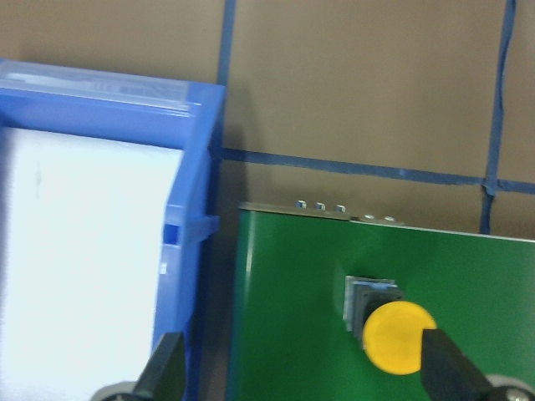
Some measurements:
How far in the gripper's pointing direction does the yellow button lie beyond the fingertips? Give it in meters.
0.055 m
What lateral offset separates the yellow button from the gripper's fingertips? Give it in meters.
right: 0.057 m
